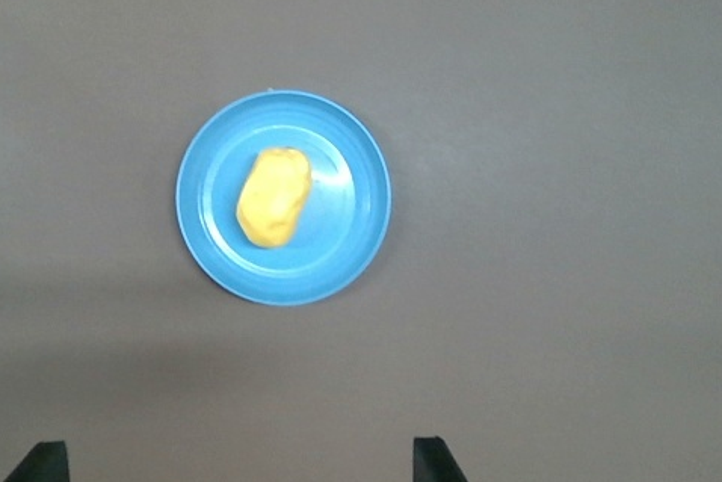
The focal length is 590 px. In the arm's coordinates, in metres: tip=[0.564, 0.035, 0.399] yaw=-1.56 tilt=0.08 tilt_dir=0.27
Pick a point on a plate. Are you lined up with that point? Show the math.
Plate: pixel (342, 227)
Where the gripper would land: (273, 284)
Offset right in the image ≈ 0.066 m
Offset up in the image ≈ 0.052 m
Image right, in the arm's axes = (cos(yaw), sin(yaw)) = (cos(-1.56), sin(-1.56)) = (0.011, -1.000)
Image up, in the arm's axes = (-sin(yaw), cos(yaw)) = (1.000, 0.011)
Move = offset right × image right + offset up × image up = 0.066 × (0.011, -1.000) + 0.052 × (1.000, 0.011) = (0.053, -0.065) m
Goal = tip + move = (0.564, 0.035) + (0.053, -0.065) = (0.617, -0.030) m
Length of the move = √(0.053² + (-0.065)²) = 0.084 m
Lined up (within 0.02 m)? 0.084 ≥ 0.02, so no
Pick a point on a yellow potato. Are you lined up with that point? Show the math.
Yellow potato: pixel (274, 192)
Where the gripper would land: (273, 284)
Offset right in the image ≈ 0.003 m
Offset up in the image ≈ 0.085 m
Image right, in the arm's axes = (cos(yaw), sin(yaw)) = (cos(-1.56), sin(-1.56)) = (0.011, -1.000)
Image up, in the arm's axes = (-sin(yaw), cos(yaw)) = (1.000, 0.011)
Move = offset right × image right + offset up × image up = 0.003 × (0.011, -1.000) + 0.085 × (1.000, 0.011) = (0.085, -0.002) m
Goal = tip + move = (0.564, 0.035) + (0.085, -0.002) = (0.649, 0.033) m
Length of the move = √(0.085² + (-0.002)²) = 0.085 m
Lined up (within 0.02 m)? 0.085 ≥ 0.02, so no
